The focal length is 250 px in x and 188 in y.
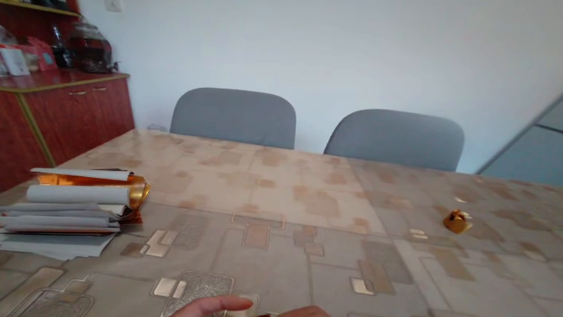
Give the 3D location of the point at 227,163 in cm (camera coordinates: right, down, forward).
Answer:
(-13.5, 1.8, 60.0)

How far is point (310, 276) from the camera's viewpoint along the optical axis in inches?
12.10

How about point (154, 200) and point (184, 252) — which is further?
point (154, 200)

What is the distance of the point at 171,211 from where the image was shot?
381 millimetres

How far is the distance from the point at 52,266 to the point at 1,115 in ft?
3.96

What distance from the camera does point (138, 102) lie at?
1677mm

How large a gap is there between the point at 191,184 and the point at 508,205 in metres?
0.73

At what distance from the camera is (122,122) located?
162.9cm

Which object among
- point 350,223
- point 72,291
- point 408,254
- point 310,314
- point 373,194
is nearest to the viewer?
point 310,314

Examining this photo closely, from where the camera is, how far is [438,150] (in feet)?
2.75

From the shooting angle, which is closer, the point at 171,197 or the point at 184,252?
the point at 184,252

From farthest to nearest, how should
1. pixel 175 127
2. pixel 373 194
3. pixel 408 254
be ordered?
pixel 175 127 → pixel 373 194 → pixel 408 254

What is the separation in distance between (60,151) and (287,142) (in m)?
1.12

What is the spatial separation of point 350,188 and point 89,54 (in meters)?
1.65

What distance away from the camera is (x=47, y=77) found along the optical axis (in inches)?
51.03

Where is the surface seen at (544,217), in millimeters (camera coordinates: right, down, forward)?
(584, 183, 619)

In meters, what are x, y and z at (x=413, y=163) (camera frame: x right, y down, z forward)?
(0.394, 0.029, 0.819)

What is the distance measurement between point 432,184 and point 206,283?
2.121 ft

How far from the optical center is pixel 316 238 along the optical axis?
0.39m

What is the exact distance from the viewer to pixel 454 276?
363 millimetres

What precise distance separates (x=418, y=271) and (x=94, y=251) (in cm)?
44.8

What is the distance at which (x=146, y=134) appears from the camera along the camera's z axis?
2.316 feet
